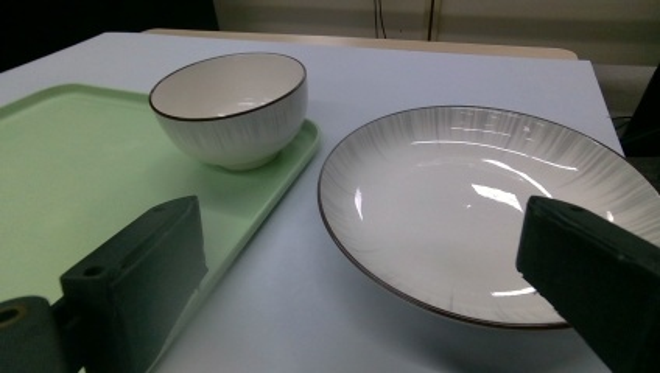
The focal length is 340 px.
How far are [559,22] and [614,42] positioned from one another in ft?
0.661

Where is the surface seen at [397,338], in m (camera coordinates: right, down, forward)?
(0.032, 0.072, 0.158)

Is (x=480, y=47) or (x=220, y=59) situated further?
(x=480, y=47)

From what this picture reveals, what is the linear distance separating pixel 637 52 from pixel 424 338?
161.7 centimetres

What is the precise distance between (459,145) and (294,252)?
149 mm

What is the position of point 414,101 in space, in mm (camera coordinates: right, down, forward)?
(85, -84, 335)

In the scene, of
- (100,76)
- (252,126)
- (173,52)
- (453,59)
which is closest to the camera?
(252,126)

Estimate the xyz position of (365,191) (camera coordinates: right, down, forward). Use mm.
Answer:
(24, 4, 229)

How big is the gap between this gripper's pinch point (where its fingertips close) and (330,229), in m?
0.061

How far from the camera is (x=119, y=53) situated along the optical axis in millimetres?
535

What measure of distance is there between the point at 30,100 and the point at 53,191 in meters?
0.218

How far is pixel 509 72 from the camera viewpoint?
14.48 inches

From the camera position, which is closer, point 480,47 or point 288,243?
point 288,243

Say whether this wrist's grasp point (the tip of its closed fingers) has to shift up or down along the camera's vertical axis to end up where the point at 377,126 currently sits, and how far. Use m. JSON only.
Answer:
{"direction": "up", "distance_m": 0.051}

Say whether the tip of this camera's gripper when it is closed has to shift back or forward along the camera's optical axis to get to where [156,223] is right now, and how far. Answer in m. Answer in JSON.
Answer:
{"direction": "back", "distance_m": 0.040}

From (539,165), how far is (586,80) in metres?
0.188

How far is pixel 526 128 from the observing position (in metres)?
0.241

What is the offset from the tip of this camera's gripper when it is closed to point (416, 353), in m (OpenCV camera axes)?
(0.031, 0.070, 0.040)

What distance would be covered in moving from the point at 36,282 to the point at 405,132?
26.2 cm

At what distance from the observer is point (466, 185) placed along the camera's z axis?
233mm

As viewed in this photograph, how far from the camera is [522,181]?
22.9cm

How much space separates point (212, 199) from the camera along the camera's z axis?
0.800 ft

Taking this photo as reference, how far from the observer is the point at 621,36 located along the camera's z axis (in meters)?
1.215

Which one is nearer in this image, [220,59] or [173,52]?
[220,59]

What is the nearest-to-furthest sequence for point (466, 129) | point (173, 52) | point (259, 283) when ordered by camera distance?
point (259, 283) < point (466, 129) < point (173, 52)

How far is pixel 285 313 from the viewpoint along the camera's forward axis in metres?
0.174

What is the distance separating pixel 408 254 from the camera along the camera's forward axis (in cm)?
19.4
